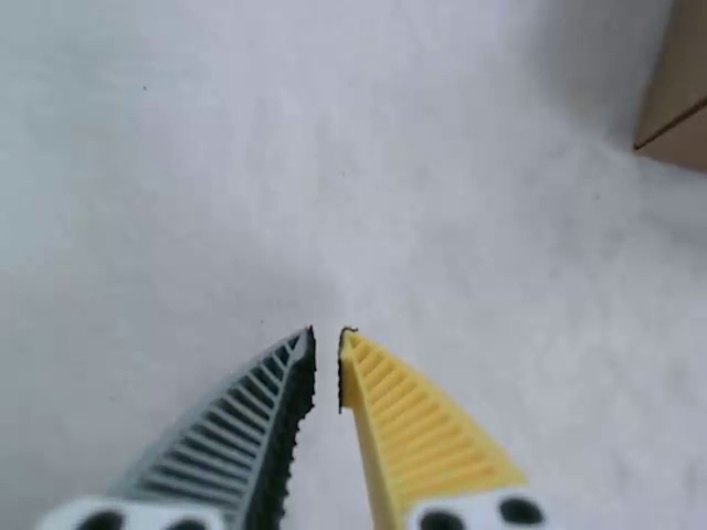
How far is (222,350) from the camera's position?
0.165 metres

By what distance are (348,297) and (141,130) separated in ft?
0.314

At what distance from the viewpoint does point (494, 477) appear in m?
0.086

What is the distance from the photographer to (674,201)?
0.158 metres

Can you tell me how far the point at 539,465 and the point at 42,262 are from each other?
0.179m

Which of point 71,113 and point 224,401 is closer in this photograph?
point 224,401

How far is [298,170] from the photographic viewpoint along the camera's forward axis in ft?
0.562

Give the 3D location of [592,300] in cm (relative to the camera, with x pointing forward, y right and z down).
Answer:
(15.7, 7.5, 1.1)

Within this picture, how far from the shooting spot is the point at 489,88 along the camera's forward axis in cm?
16.9

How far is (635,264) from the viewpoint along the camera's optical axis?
6.18 inches

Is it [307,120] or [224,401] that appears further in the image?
[307,120]

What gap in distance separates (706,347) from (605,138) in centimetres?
7.2

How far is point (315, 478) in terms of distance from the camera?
15.8 centimetres

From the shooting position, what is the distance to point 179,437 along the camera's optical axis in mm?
91

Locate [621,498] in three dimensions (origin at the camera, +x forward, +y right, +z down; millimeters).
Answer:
(149, 80, 69)

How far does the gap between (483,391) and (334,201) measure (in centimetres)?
7.8

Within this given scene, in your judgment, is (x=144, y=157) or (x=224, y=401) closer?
(x=224, y=401)

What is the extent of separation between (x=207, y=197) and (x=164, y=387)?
6.6 centimetres

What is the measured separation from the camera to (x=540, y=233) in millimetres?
161

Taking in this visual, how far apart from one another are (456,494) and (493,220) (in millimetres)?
100

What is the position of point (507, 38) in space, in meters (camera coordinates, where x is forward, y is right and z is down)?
(0.171, 0.052, -0.078)
